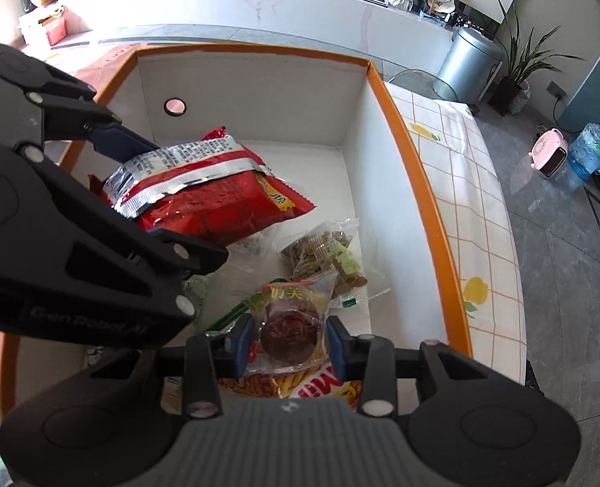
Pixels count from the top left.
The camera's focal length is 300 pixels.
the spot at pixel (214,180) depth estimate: 14.4 cm
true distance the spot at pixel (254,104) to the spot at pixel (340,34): 139.8 cm
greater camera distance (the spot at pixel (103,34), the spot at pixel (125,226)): The spot at pixel (103,34)
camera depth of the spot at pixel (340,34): 126.0 cm
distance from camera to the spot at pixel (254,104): 25.9 cm
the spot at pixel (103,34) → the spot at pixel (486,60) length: 213.8 cm
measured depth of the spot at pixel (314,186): 28.7 cm
